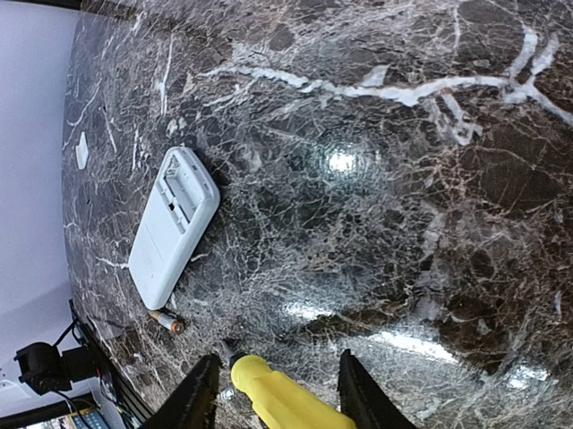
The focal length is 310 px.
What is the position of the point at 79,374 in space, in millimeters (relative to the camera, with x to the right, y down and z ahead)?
(-351, 281, 413)

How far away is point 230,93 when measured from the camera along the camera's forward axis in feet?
0.555

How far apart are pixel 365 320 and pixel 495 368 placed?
6.1cm

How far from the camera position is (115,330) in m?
0.355

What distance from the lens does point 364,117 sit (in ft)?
0.390

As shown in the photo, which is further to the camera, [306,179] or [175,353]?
[175,353]

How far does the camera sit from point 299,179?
5.64 inches

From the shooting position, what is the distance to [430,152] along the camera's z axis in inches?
4.06

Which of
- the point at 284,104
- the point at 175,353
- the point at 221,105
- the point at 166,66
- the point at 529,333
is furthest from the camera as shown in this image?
the point at 175,353

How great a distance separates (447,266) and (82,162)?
46.7 cm

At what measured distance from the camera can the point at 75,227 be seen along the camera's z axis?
0.457m

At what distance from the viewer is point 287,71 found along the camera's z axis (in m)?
0.141

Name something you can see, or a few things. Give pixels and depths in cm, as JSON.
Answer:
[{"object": "yellow handle", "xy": [282, 402], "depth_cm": 9.0}, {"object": "remote", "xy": [170, 228], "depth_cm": 19.0}]

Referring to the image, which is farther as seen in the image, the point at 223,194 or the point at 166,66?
the point at 166,66

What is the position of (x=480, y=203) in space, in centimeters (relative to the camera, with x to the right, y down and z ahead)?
(7.2, -0.4, 9.2)

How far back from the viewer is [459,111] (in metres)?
0.094

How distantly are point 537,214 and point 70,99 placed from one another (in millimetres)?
664

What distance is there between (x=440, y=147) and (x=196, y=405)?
0.114 metres
